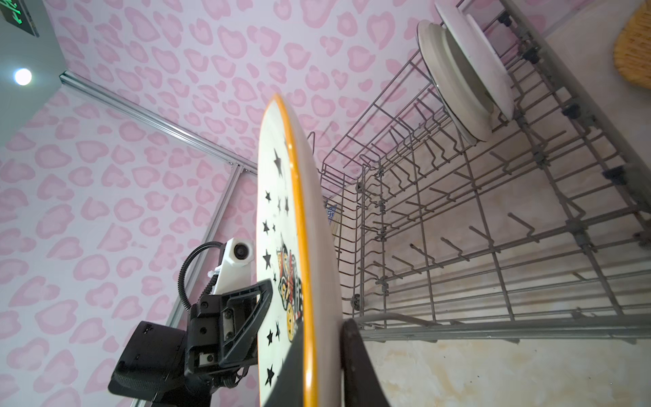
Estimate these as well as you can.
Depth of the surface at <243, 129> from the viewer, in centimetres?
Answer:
78.5 cm.
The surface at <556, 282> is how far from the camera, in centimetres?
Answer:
27.8 cm.
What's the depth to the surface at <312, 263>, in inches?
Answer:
2.7 in.
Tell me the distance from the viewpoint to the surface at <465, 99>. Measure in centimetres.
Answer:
29.8 cm.
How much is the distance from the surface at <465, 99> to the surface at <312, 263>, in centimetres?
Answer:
33.1 cm.
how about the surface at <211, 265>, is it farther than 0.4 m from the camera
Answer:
Yes.
